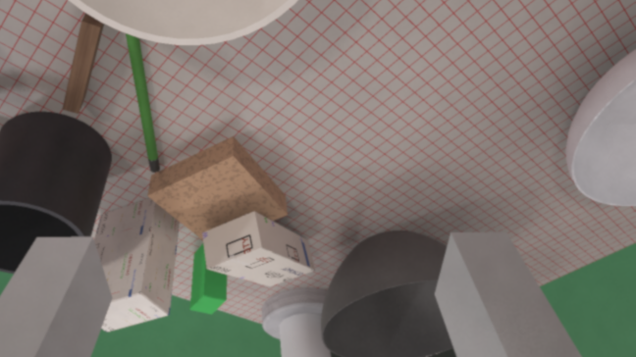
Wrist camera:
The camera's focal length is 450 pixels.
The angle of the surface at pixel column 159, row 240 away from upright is 0 degrees.
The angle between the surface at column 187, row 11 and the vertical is 29 degrees.
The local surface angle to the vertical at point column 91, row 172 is 0 degrees.
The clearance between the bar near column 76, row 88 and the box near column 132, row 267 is 10.6 centimetres.
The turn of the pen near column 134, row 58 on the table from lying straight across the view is 82 degrees.
